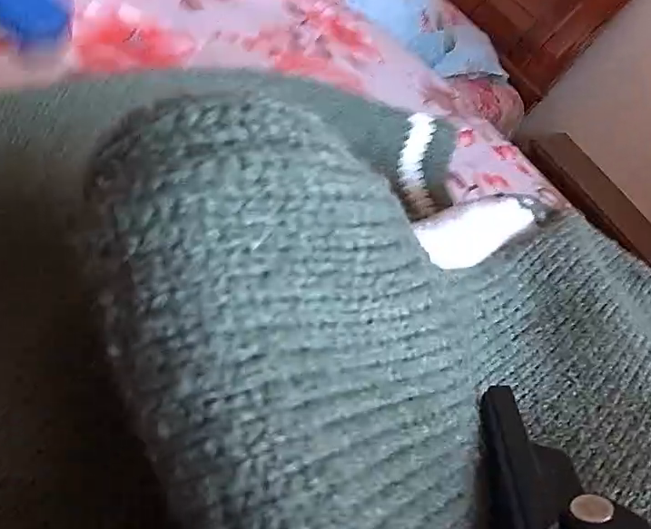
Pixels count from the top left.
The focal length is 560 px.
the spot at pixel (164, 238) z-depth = 3.2in
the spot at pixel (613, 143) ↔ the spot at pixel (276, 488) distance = 69.6in
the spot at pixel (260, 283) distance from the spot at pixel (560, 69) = 65.4in
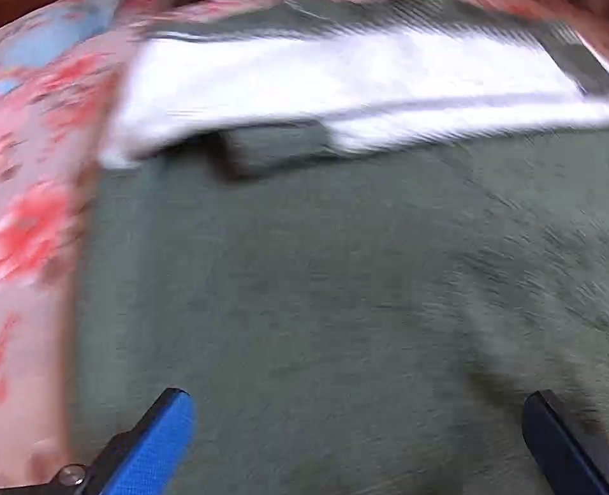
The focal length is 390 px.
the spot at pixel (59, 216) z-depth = 7.8in
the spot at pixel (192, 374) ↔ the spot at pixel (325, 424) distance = 2.0in
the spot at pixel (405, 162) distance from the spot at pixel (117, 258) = 5.6in
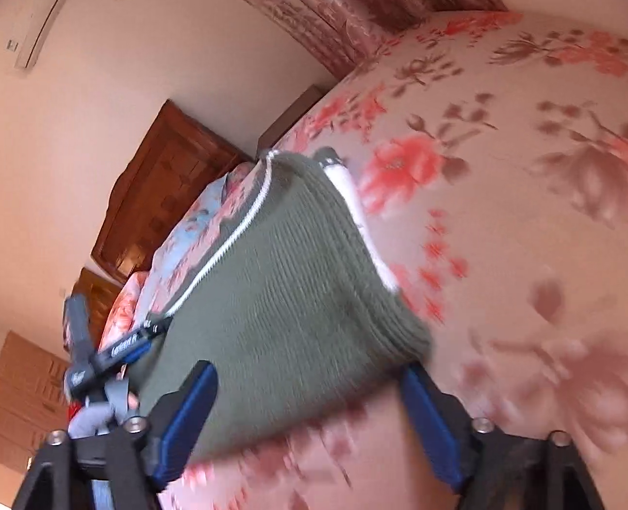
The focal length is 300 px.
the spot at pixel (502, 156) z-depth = 5.3in
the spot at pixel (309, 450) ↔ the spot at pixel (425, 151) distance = 7.8in
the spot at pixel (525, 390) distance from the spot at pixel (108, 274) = 108.8in
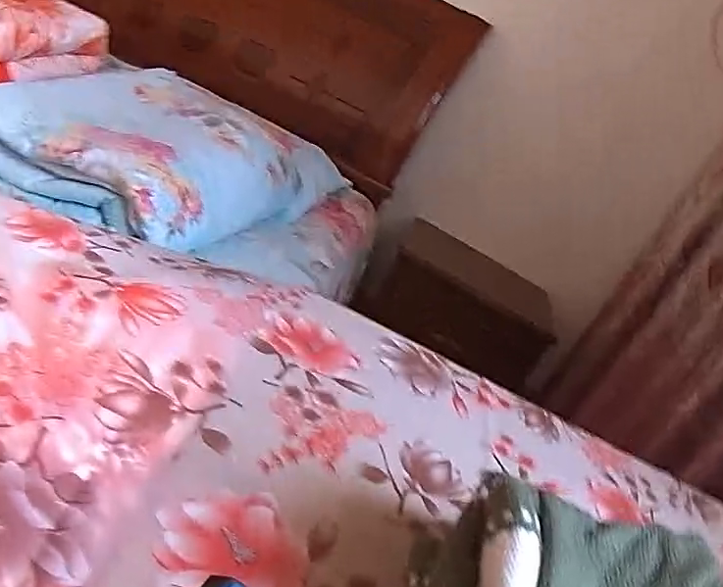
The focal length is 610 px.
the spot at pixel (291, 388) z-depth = 15.9in
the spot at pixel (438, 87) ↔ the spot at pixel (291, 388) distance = 54.5in
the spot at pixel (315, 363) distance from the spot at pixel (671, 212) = 61.7in
